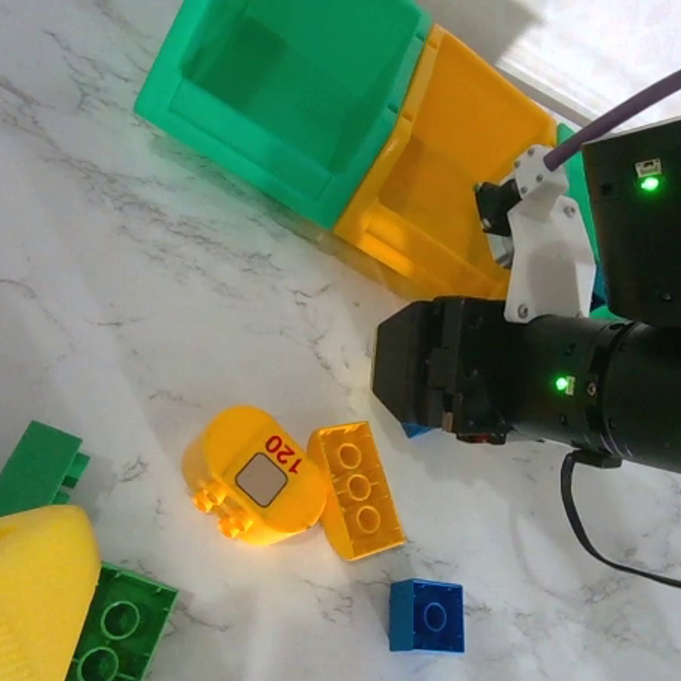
tool tip to the green lego at 108,648 along axis (metres) ... 0.058
jaw alignment to the green lego at 108,648 (metres; use signs: + is right and down) ... (-0.099, +0.118)
